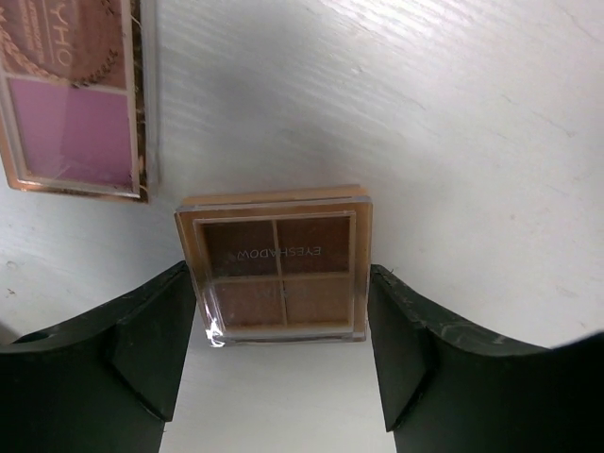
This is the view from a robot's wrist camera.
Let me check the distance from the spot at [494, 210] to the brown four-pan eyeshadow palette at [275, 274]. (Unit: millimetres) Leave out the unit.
87
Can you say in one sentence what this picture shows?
Two black gripper fingers are on either side of a small brown four-pan makeup palette on a pale surface, with part of another palette that has a pink-purple pan at the upper left.
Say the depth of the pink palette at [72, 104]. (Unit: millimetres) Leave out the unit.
116
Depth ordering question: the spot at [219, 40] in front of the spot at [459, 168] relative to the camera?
yes
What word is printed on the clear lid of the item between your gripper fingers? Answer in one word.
Eyeshadow
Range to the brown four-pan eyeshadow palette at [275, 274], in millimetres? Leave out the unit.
136
